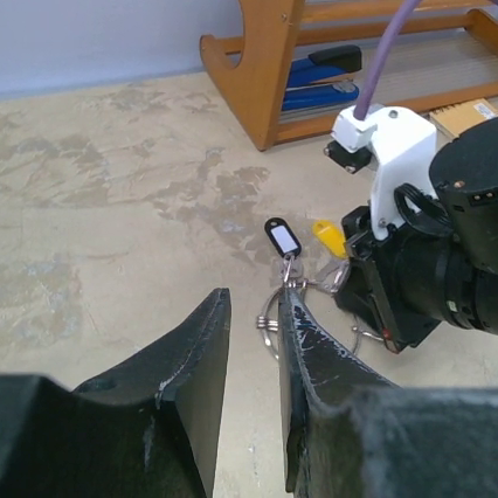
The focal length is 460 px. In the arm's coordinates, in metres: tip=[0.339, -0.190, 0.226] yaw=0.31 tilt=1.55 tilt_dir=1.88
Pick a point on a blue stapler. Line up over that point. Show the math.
Blue stapler: pixel (341, 60)
Where the gripper would land: (216, 462)
Error right in the picture ~ 0.107 m
Error up in the picture ~ 0.416 m
Picture right, in the arm's axes = (cos(yaw), sin(yaw)) = (cos(0.31), sin(0.31)) = (0.952, 0.305)
Picture up, in the arm's axes = (-sin(yaw), cos(yaw)) = (-0.305, 0.952)
Move = error right * picture right + error up * picture up = 0.107 * (0.952, 0.305) + 0.416 * (-0.305, 0.952) = (-0.025, 0.429) m
Goal = tip + move = (0.339, -0.190) + (-0.025, 0.429) = (0.314, 0.239) m
Length of the move = sqrt((-0.025)**2 + 0.429**2) = 0.430 m
Lined up before moving (within 0.02 m)? 0.430 >= 0.02, so no
